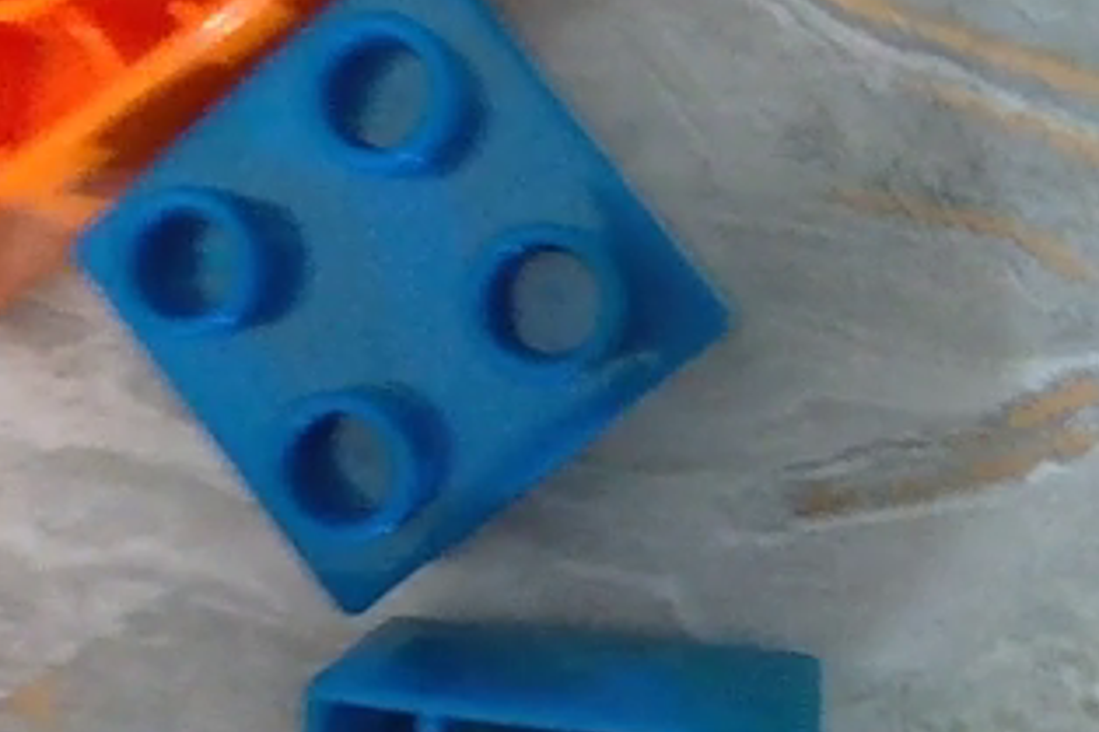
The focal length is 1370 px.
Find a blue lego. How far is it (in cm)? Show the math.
Pixel: (397, 281)
Endpoints: (242, 88), (548, 475)
Size in the image = √((548 − 242)² + (475 − 88)²) = 493 px
Real size ≈ 3.1 cm
Depth = focal length × real size / size in the image = 1370 × 3.1 / 493 = 8.6 cm
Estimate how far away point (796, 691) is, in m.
0.091
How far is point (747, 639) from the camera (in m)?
0.102
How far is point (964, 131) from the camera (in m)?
0.097
